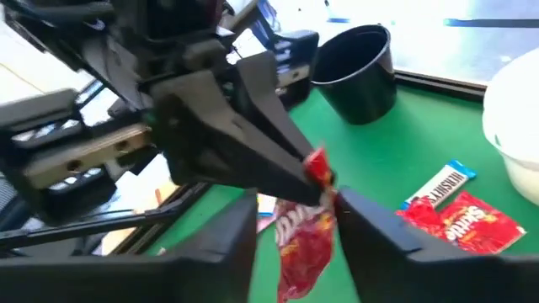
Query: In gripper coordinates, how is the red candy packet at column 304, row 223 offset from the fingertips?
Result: 0.2 cm right, 1.4 cm down, 0.3 cm forward
